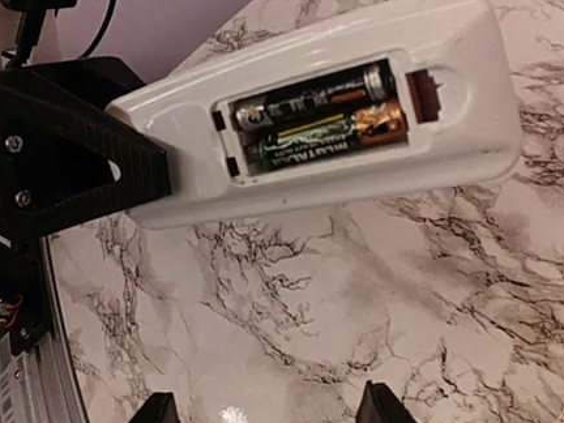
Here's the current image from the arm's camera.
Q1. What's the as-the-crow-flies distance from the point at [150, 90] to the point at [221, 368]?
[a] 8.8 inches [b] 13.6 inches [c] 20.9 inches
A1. a

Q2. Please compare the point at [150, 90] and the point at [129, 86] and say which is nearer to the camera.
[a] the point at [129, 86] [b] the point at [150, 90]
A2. b

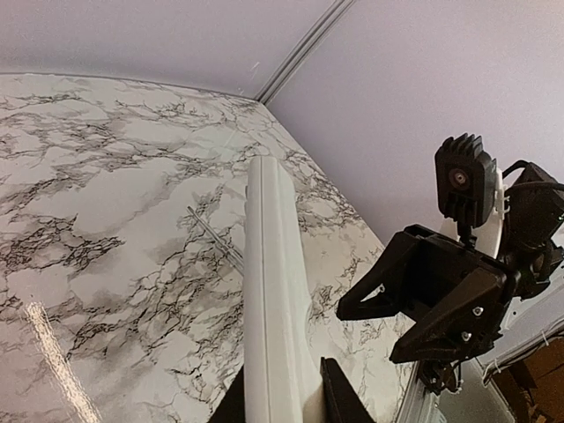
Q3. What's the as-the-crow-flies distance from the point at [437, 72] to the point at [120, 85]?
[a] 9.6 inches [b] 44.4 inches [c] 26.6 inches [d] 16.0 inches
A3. c

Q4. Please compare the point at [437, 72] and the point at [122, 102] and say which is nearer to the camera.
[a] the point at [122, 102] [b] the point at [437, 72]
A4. a

